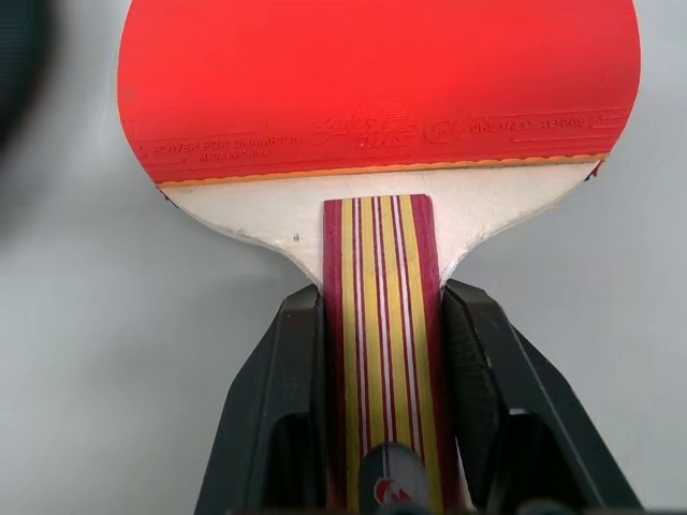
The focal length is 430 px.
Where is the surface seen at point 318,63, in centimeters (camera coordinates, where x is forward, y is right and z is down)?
(10.6, -0.5, -4.9)

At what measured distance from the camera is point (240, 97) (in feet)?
0.349

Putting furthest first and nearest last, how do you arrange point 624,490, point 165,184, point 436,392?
point 165,184
point 436,392
point 624,490

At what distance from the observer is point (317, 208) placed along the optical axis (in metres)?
0.099

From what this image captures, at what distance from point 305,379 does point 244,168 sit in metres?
0.060

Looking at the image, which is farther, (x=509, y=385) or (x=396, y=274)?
(x=396, y=274)

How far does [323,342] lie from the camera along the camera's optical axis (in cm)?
7.7

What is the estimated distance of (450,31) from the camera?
0.347ft

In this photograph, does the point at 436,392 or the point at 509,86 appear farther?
the point at 509,86

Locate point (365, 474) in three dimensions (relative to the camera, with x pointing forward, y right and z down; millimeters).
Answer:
(67, 4, 35)

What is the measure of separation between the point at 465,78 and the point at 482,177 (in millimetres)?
27

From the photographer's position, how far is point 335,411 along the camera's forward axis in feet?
0.246

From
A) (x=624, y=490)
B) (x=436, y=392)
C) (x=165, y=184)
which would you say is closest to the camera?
(x=624, y=490)

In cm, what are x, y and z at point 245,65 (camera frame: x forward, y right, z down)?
(10.7, -2.4, -4.9)

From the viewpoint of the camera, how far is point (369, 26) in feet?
0.352

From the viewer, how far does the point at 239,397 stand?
63 mm

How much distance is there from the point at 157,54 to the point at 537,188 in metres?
0.102

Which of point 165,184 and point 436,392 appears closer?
point 436,392

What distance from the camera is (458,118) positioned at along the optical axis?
10.3cm

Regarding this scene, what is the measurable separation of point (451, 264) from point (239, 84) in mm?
70

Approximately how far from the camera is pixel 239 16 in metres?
0.109

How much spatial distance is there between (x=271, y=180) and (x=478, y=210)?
50mm

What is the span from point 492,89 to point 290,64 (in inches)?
2.02
